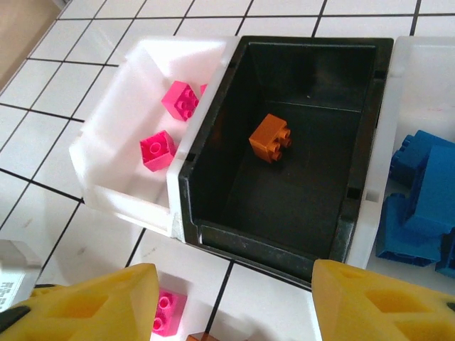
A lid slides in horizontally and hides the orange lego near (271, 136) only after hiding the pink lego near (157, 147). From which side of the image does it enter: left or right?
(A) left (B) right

A

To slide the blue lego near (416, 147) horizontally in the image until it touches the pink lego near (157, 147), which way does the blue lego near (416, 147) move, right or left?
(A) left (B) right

A

